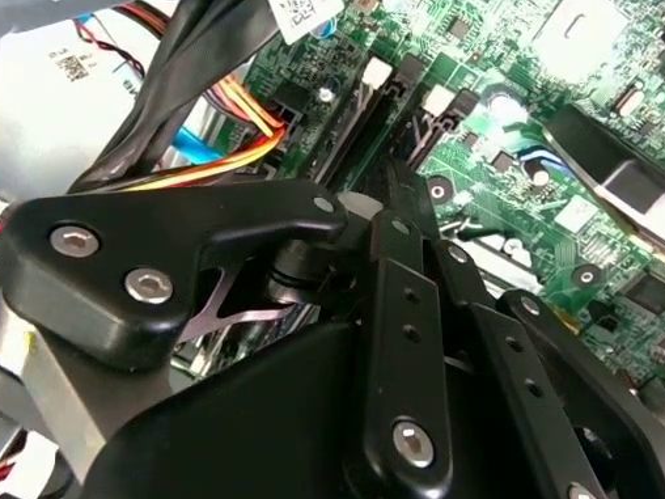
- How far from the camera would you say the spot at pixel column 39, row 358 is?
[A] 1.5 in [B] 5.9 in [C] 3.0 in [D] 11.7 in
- C
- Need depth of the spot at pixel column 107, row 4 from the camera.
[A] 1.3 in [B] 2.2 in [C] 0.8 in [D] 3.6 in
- D
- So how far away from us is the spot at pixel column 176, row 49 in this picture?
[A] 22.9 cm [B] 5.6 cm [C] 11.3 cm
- C
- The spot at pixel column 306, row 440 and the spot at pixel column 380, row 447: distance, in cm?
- 1.0 cm.
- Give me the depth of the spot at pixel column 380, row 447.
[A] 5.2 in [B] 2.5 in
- B
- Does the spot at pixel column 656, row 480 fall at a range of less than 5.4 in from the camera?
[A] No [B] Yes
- B
